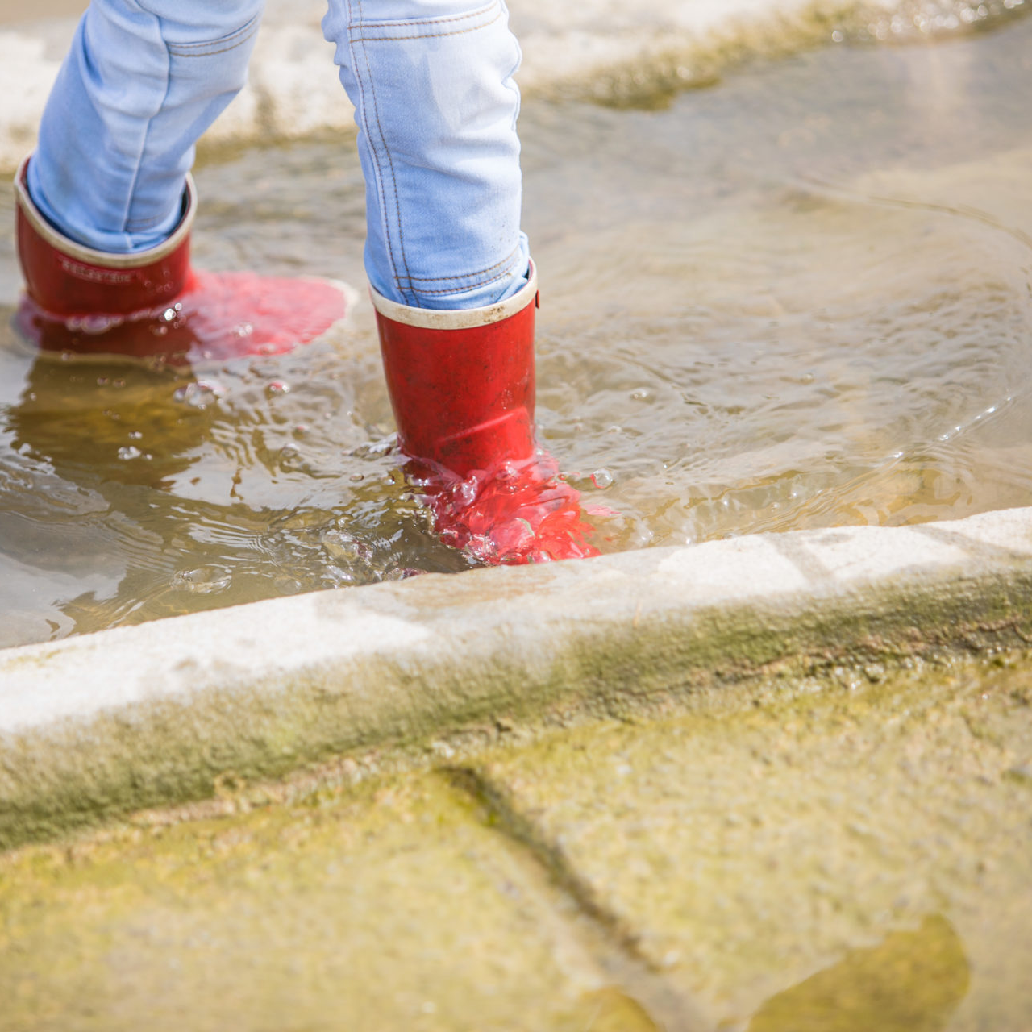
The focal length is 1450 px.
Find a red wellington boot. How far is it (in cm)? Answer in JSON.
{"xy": [157, 296], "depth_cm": 85.6}
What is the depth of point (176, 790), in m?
0.567
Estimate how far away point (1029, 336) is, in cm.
80.2
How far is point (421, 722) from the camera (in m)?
0.578
